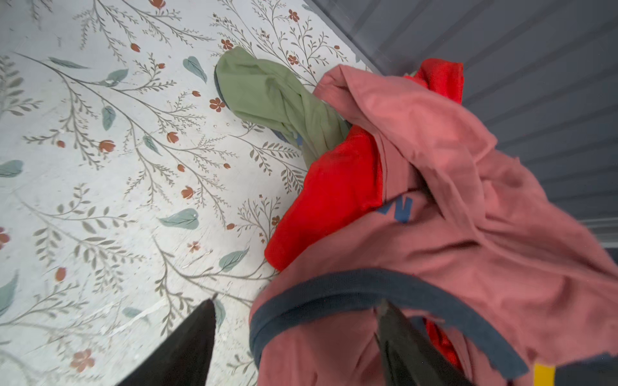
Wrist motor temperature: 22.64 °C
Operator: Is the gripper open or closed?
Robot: The gripper is open.
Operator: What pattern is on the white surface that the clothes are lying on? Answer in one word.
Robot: Floral
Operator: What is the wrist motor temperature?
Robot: The wrist motor temperature is 22.64 °C.
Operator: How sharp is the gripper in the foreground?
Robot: Dark and blurry
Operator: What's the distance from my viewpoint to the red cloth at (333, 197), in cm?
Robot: approximately 20.9 cm
